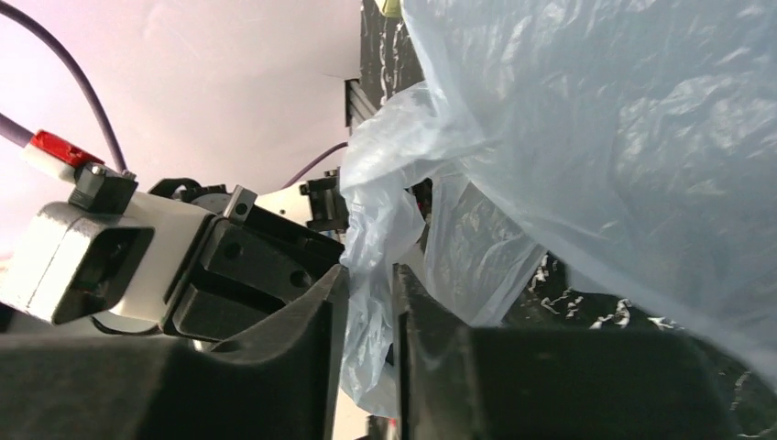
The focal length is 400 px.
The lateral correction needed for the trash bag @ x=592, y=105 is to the right.
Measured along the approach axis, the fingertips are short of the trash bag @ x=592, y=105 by 0.096 meters.
